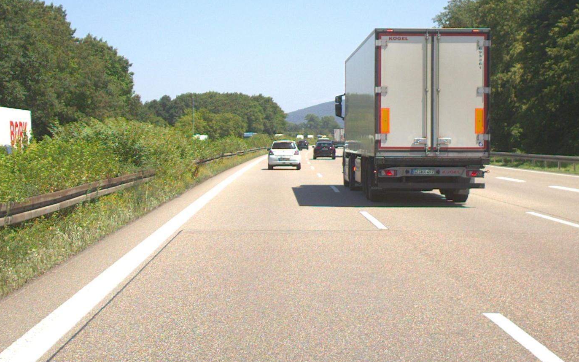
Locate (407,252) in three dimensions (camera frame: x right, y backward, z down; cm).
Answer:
(159, -1952, 95)

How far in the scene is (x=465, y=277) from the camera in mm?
15947

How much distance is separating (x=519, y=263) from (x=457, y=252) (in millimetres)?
1634

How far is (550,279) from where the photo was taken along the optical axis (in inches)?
621

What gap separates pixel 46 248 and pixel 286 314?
639cm

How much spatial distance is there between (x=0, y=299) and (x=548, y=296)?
5.29 metres

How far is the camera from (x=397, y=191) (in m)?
34.2

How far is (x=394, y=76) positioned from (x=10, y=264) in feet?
51.5

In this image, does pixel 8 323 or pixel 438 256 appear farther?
pixel 438 256

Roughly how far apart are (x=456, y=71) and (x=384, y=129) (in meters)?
2.03

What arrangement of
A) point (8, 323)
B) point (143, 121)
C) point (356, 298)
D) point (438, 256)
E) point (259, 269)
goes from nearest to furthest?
point (8, 323), point (356, 298), point (259, 269), point (438, 256), point (143, 121)

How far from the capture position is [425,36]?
31267mm

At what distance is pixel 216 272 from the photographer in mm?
16319

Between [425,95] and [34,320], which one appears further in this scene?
[425,95]

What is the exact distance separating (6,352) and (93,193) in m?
15.2

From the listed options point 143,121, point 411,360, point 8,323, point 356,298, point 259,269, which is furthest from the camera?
point 143,121

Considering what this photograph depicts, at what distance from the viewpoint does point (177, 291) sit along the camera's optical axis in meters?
14.4

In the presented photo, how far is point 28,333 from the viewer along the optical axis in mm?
11228

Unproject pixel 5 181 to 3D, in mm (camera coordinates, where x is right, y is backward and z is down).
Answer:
(-3451, -17536, 6)

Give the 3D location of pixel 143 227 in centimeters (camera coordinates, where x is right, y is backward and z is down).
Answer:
(-248, -2450, 78)

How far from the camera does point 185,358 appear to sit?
1001 centimetres

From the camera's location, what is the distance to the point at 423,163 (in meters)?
31.5

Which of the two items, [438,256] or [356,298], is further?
[438,256]
